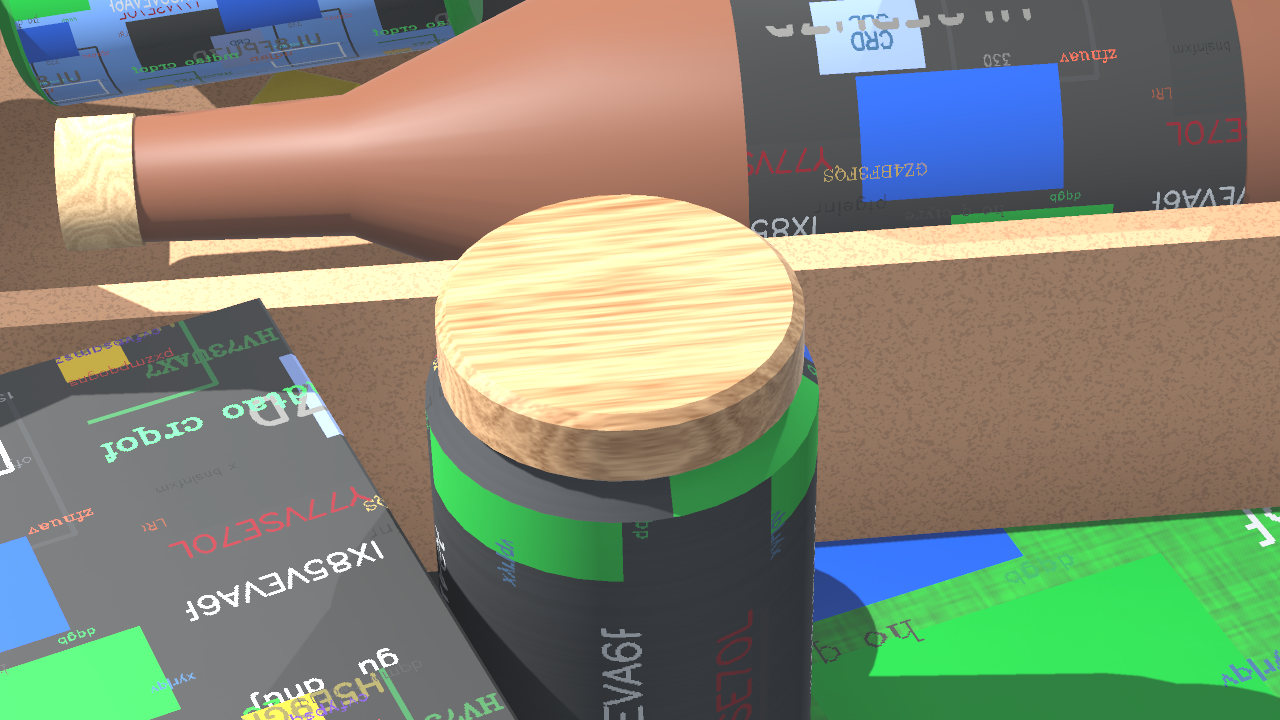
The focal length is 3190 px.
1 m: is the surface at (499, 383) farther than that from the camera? no
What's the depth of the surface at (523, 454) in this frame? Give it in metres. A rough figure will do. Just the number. 0.53
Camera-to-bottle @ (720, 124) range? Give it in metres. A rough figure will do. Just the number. 0.69
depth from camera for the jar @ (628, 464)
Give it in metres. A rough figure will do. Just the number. 0.53
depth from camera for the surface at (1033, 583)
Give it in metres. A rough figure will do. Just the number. 0.67
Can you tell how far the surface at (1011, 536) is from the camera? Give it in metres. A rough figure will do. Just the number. 0.68
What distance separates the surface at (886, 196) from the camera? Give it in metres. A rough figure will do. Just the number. 0.70
